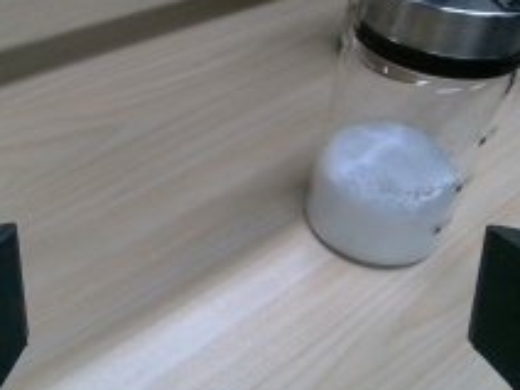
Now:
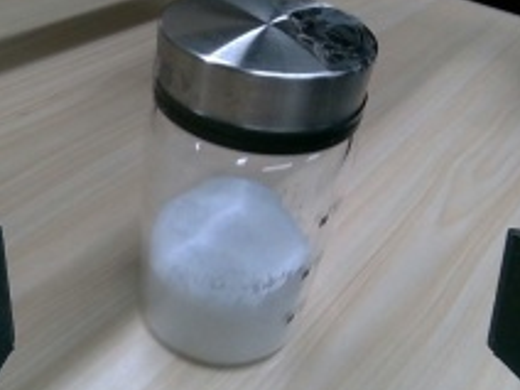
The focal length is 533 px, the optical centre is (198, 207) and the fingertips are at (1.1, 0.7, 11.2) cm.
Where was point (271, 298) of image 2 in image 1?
[428, 204]
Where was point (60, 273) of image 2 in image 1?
[234, 187]
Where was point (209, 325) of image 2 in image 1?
[371, 225]
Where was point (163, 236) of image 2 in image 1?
[335, 155]
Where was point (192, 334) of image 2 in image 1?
[354, 234]
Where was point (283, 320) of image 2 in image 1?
[432, 229]
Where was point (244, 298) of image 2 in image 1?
[405, 202]
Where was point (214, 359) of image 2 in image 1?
[368, 259]
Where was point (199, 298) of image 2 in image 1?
[368, 199]
